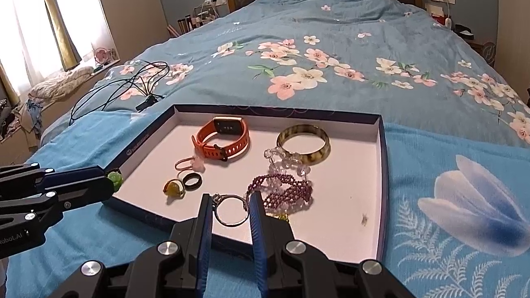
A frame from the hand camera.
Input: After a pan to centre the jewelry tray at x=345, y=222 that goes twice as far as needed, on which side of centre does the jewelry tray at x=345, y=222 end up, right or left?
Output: left
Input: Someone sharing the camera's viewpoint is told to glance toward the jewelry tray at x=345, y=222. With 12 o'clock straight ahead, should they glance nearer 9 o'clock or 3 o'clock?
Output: 3 o'clock
